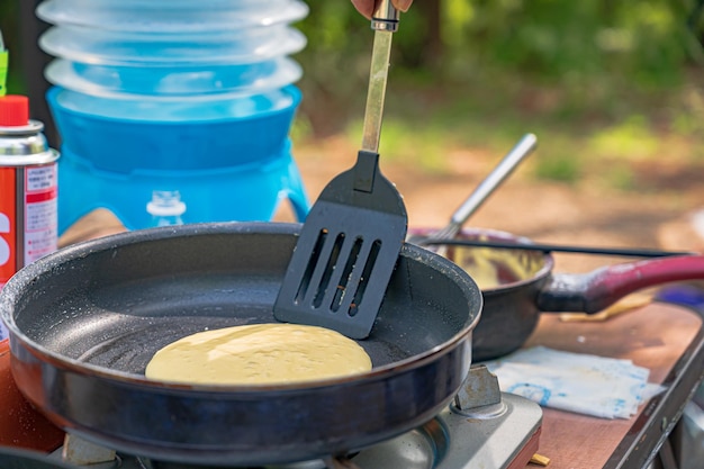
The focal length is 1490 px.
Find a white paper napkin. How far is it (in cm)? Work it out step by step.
Pixel: (575, 380)
Edges: (487, 367), (656, 394)
Size in the image = sqrt((656 - 487)^2 + (394 - 367)^2) = 171 px
Physical size: about 11.3 cm
Depth = focal length * physical size / size in the image = 1490 * 11.3 / 171 = 98.5 cm
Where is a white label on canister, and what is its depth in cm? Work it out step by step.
Pixel: (41, 212)
Edges: (38, 258), (42, 165)
Size in the image = sqrt((42 - 38)^2 + (258 - 165)^2) = 93 px
Physical size: about 6.0 cm
Depth = focal length * physical size / size in the image = 1490 * 6.0 / 93 = 96.1 cm
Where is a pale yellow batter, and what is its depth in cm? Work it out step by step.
Pixel: (260, 357)
Edges: (150, 361), (366, 352)
Size in the image = sqrt((366 - 150)^2 + (361 - 352)^2) = 216 px
Physical size: about 12.0 cm
Depth = focal length * physical size / size in the image = 1490 * 12.0 / 216 = 82.8 cm
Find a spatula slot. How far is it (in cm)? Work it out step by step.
Pixel: (364, 278)
Edges: (351, 316), (378, 240)
Size in the image = sqrt((378 - 351)^2 + (316 - 240)^2) = 81 px
Physical size: about 4.9 cm
Depth = focal length * physical size / size in the image = 1490 * 4.9 / 81 = 90.1 cm
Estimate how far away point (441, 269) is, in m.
0.87
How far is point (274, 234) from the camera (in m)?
0.94
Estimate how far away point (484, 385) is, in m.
0.86
